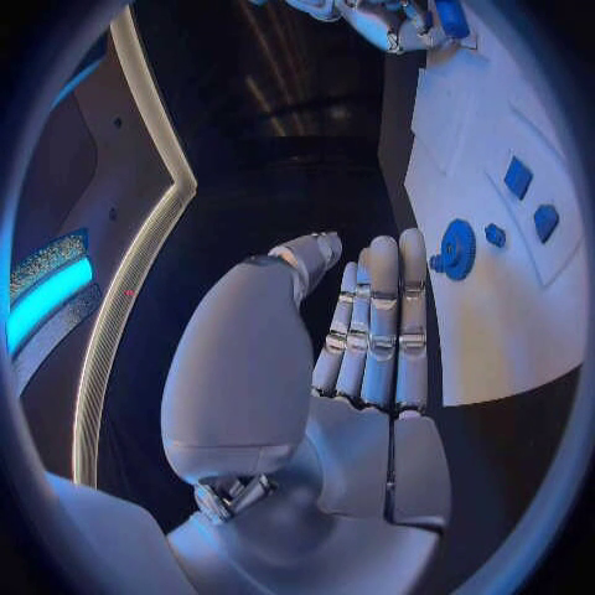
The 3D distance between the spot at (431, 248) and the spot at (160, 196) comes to 66.5 inches.
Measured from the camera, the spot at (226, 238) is 37.1 inches away.
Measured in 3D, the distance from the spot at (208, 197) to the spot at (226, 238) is 20.8 inches.
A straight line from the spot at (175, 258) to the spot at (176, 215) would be 16.0 inches long.
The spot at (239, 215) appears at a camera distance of 39.6 inches.
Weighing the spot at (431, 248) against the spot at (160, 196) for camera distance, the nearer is the spot at (431, 248).
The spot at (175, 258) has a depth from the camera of 38.3 inches.
